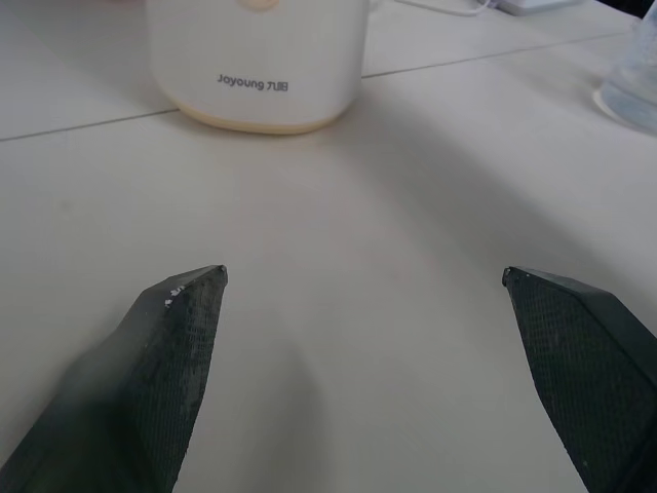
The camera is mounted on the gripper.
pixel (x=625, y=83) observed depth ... 34.2 cm
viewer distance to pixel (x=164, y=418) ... 6.4 cm
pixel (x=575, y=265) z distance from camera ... 20.9 cm
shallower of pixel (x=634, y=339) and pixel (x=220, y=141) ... pixel (x=634, y=339)
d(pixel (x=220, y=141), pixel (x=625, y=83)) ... 34.4 cm
